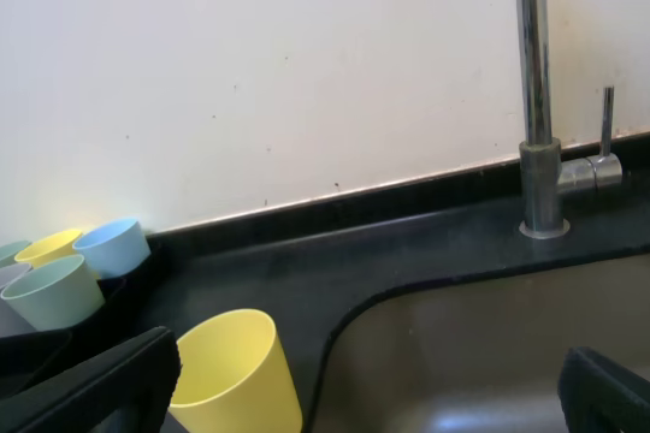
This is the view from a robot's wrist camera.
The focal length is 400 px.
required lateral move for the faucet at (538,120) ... right
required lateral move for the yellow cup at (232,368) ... left
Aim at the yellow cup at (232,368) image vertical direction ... down
